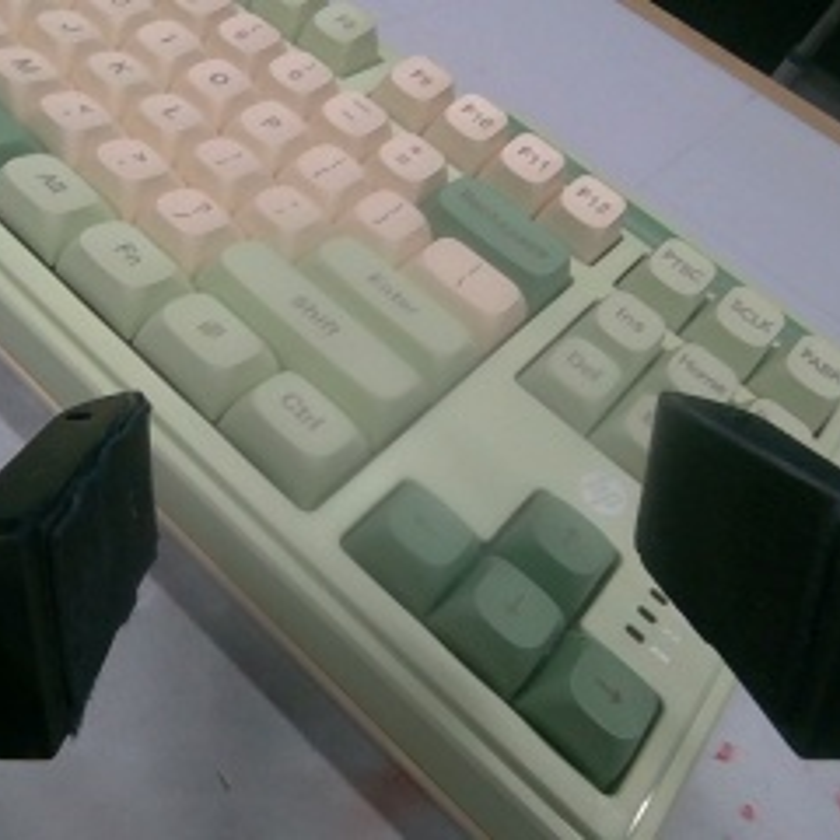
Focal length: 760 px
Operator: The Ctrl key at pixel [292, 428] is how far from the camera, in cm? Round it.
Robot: Depth: 13 centimeters.
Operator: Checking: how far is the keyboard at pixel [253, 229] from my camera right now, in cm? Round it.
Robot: Around 16 centimeters.
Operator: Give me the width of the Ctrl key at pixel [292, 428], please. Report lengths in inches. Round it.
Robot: About 1 inch across.
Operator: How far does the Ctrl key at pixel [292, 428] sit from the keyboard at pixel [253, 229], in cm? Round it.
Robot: Somewhere around 5 centimeters.
